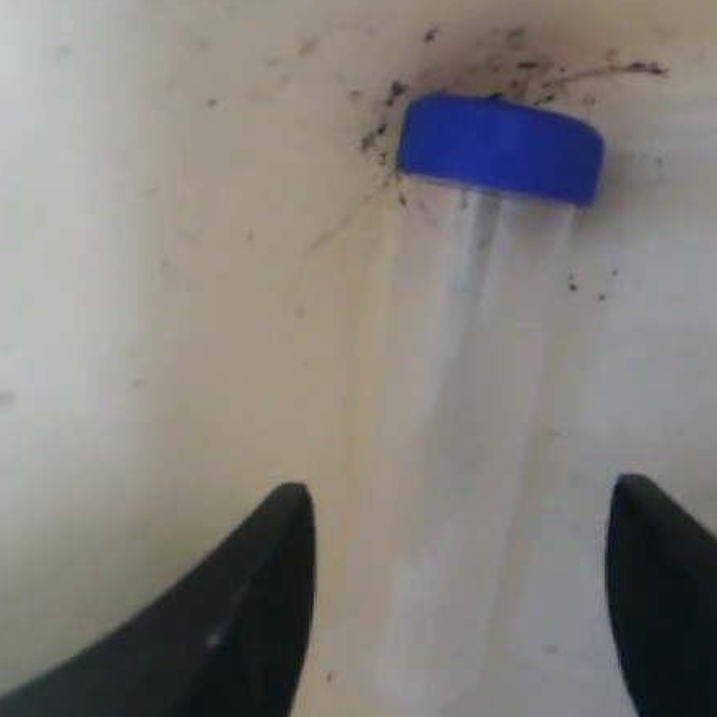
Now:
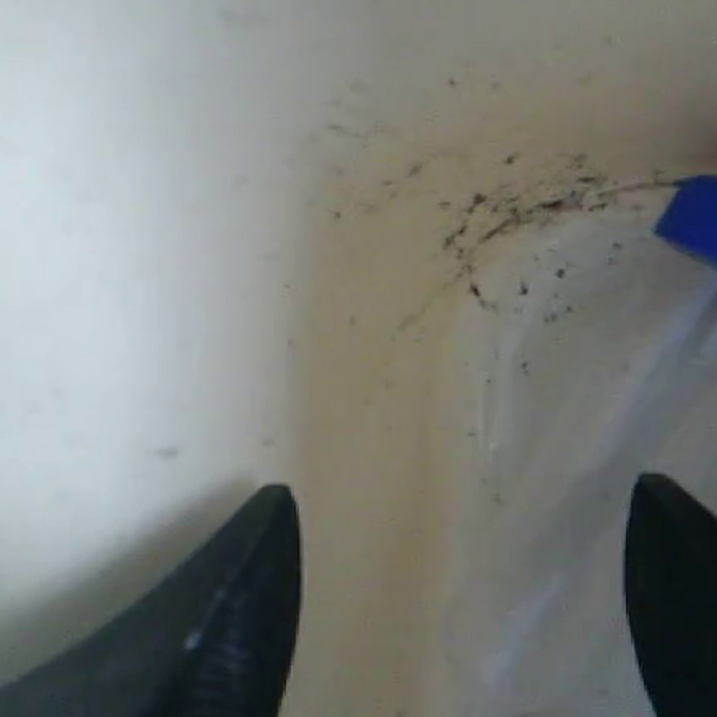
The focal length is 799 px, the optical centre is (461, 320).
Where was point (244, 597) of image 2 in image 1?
on the gripper
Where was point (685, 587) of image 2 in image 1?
on the gripper
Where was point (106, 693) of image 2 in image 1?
on the gripper
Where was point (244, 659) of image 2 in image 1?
on the gripper
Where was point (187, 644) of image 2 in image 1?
on the gripper
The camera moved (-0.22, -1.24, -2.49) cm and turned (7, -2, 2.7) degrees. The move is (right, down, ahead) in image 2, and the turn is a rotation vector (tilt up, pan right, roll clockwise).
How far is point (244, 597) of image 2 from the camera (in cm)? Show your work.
Same point in image 1: it moves with the camera, so can't triangulate
Estimated depth: about 8.7 cm
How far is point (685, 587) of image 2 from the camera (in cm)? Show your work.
Same point in image 1: it moves with the camera, so can't triangulate
Estimated depth: about 9.1 cm
